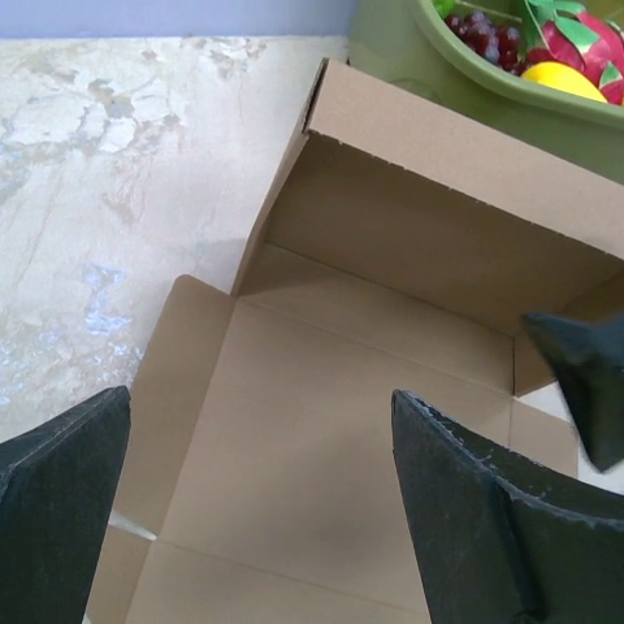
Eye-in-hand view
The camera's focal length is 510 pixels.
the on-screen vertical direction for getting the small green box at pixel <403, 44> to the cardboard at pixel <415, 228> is down
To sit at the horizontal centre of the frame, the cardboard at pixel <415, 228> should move left.
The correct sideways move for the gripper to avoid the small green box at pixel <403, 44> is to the left.
